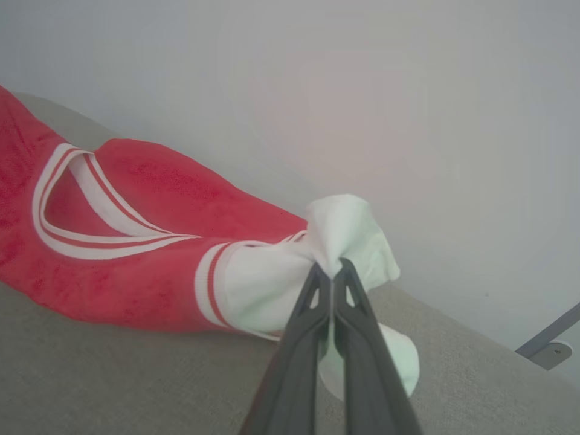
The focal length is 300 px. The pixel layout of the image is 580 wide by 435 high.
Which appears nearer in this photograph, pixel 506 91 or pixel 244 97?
pixel 506 91

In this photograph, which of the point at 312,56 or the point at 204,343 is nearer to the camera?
the point at 204,343

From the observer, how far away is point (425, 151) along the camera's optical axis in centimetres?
39.1

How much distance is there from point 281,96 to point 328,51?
97 millimetres

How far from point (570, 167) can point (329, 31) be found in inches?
13.44

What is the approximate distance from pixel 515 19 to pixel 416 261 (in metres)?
0.352

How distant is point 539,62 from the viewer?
0.288m

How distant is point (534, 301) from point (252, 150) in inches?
20.45

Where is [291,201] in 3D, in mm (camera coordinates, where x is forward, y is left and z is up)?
(544, -4, 29)

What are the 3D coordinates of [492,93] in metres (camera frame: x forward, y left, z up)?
(0.323, -0.236, 0.145)

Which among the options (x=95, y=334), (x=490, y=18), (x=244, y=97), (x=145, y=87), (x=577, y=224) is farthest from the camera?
(x=145, y=87)

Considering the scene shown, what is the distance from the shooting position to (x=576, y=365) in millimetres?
415

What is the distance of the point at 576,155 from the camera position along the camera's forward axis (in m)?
0.312

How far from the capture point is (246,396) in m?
0.221

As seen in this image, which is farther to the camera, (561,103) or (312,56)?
(312,56)

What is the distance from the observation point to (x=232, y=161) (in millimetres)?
561

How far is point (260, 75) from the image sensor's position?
0.444 meters

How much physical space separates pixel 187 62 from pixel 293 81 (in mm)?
188

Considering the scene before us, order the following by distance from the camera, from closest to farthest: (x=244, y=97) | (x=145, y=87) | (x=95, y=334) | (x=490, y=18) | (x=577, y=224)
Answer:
(x=95, y=334), (x=490, y=18), (x=577, y=224), (x=244, y=97), (x=145, y=87)

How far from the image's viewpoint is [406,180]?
42.6cm

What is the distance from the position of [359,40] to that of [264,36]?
0.437ft

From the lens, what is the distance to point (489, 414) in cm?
24.9

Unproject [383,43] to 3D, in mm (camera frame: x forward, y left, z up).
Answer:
(347, -113, 210)
